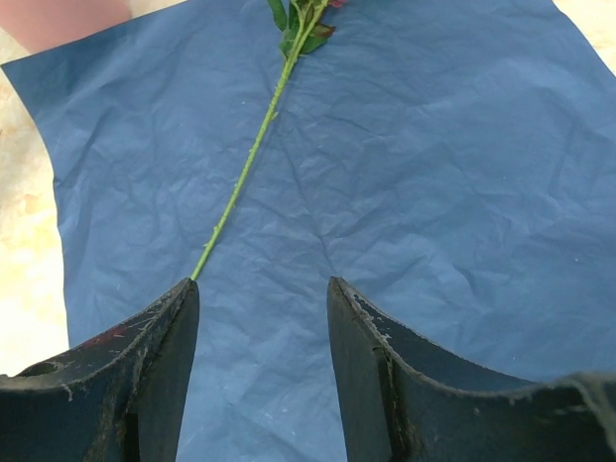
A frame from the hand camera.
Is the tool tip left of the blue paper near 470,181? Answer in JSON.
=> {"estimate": true}
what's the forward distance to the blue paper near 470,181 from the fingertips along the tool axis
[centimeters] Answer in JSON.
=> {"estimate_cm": 16.8}
